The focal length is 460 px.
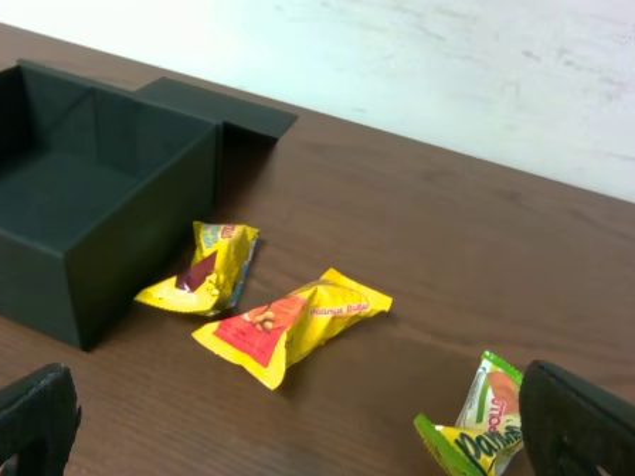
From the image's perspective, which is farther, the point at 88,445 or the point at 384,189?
the point at 384,189

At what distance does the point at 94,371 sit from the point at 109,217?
0.092m

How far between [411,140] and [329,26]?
18.0cm

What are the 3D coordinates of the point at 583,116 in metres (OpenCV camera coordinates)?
(0.313, -0.144, 0.556)

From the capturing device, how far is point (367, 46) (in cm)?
57.6

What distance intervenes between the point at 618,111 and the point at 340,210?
0.359 m

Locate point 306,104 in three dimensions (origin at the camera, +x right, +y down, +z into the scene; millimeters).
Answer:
(-15, -187, 637)

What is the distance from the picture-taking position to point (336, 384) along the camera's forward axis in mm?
290

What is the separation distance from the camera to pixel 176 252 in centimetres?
35.2

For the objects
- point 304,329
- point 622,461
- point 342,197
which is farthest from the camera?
point 342,197

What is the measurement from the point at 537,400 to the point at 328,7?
571 mm

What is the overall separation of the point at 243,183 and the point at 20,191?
19.4 centimetres

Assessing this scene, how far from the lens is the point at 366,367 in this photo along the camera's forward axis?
30.6cm

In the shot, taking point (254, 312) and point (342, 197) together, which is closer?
point (254, 312)

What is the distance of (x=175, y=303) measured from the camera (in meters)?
0.286

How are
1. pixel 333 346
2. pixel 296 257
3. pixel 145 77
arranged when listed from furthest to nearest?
pixel 145 77 → pixel 296 257 → pixel 333 346

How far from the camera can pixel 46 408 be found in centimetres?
8.3

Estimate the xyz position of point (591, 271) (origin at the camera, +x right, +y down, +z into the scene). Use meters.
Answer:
(0.258, 0.031, 0.447)

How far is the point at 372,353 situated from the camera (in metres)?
0.316

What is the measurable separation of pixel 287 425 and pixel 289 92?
0.485 meters

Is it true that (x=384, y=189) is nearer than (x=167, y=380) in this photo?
No

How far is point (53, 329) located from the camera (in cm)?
26.3

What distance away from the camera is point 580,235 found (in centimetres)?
49.7
